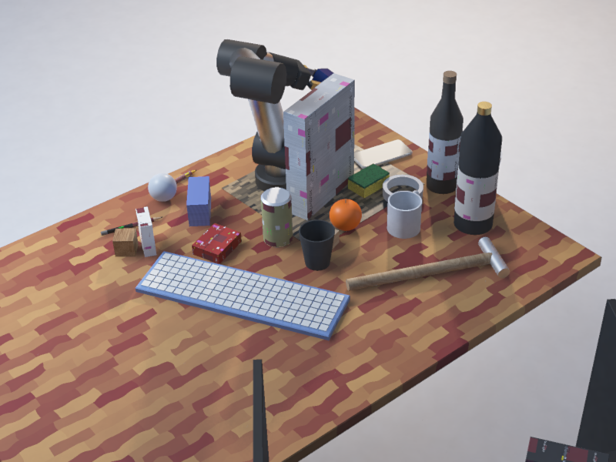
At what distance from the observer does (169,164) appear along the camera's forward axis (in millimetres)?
3741

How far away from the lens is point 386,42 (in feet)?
14.562

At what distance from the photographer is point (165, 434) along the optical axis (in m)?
1.854

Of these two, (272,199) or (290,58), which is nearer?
(272,199)

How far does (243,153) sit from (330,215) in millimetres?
384

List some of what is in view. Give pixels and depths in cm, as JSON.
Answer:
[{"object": "hammer", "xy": [435, 268], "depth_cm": 216.9}, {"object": "keyboard", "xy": [245, 295], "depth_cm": 212.2}]

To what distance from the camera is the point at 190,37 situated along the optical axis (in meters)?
4.518

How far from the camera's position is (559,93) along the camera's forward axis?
13.364 feet

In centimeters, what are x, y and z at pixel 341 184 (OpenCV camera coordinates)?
(7.9, -11.0, 242.1)

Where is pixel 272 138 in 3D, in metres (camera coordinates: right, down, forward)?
(-0.079, -0.209, 2.322)

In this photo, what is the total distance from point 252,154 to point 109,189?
1.367 meters

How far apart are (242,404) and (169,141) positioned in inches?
82.80

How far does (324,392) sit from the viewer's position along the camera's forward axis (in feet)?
6.322

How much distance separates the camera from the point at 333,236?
2.157m

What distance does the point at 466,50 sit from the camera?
4.369m

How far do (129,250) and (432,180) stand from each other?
0.719 meters

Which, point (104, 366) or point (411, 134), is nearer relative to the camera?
point (104, 366)

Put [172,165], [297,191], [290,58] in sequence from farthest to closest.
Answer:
[172,165] → [290,58] → [297,191]
